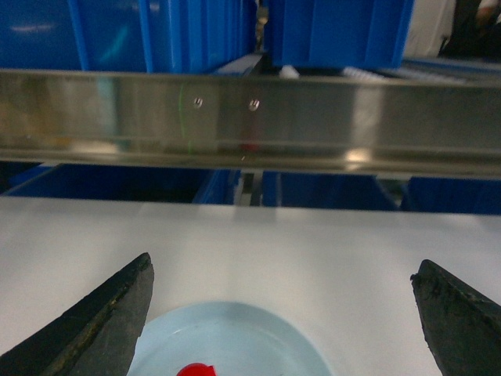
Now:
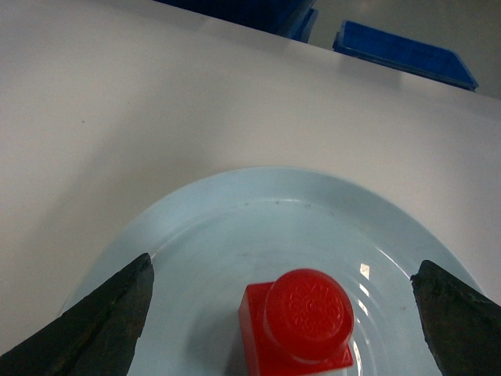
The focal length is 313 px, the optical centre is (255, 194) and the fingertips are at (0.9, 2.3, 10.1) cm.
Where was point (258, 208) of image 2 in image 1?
[185, 333]
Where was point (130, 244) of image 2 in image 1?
out of view
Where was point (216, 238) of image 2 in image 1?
[159, 361]
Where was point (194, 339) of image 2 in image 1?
out of view
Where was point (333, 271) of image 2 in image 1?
[233, 363]
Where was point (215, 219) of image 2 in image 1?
[158, 348]
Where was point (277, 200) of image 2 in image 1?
[196, 324]
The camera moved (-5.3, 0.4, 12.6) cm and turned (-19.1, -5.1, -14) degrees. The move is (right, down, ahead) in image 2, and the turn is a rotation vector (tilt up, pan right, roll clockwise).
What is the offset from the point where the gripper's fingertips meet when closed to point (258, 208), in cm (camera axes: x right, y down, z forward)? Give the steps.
In image 1: (185, 333)
Lens distortion: small
Corrected for the turn = (185, 333) rotated by (19.1, 5.1, 14) degrees = (201, 205)
Shift in x = 201 − 258 = -57 px
Pixels from centre = 201 − 255 = -54 px
Depth = (focal length × move right − pixels from centre × move ahead) ÷ shift = (313 × (-5.3) − (-54) × 12.6) ÷ (-57) = (-1658.9 − (-680.4)) ÷ (-57) = -978.5 ÷ (-57) = 17.2 cm
Right of the camera = (x − centre x) × depth ÷ focal length = (258 − 255) × 17.2 ÷ 313 = 0.2 cm
Down from the camera = (y − centre y) × depth ÷ focal length = (208 − 194) × 17.2 ÷ 313 = 0.8 cm
Offset = (right, down, depth) − fingertips = (0.2, 0.8, 17.2) − (0.9, 2.3, 10.1) = (-0.7, -1.5, 7.1) cm
Would the fingertips close on that exact spot? no
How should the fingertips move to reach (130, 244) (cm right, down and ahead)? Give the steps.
In image 1: out of view, so can't triangulate
Estimated depth ≈ 14.0 cm
Right of the camera = (x − centre x) × depth ÷ focal length = (130 − 255) × 14.0 ÷ 313 = -5.6 cm
Down from the camera = (y − centre y) × depth ÷ focal length = (244 − 194) × 14.0 ÷ 313 = 2.2 cm
Offset = (right, down, depth) − fingertips = (-5.6, 2.2, 14.0) − (0.9, 2.3, 10.1) = (-6.5, -0.1, 3.9) cm
Would the fingertips close on that exact spot? no
